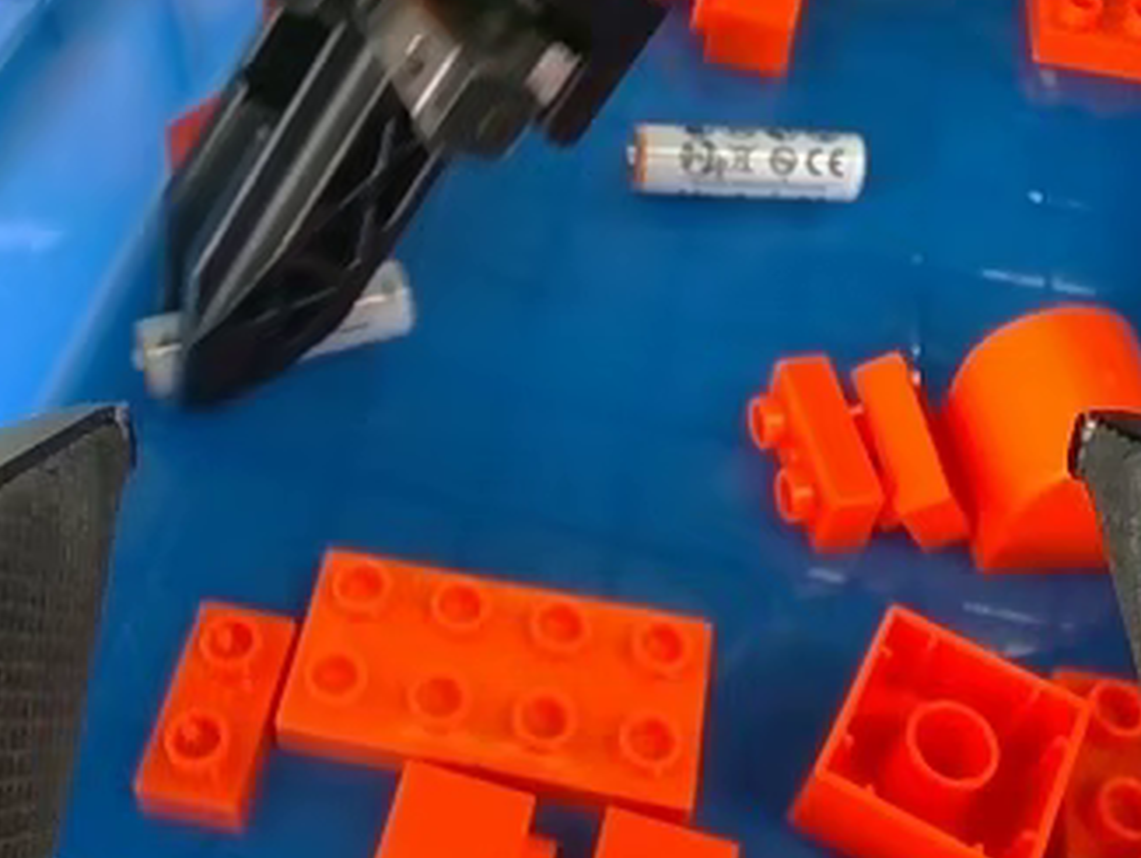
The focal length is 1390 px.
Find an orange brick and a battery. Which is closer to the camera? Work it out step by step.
Orange brick: at (544, 691), depth ~ 19.4 cm
Battery: at (670, 159), depth ~ 26.7 cm
Comparison: 19.4 < 26.7
Answer: orange brick
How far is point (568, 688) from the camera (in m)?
0.20
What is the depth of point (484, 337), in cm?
25.0
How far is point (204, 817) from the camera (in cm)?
19.0
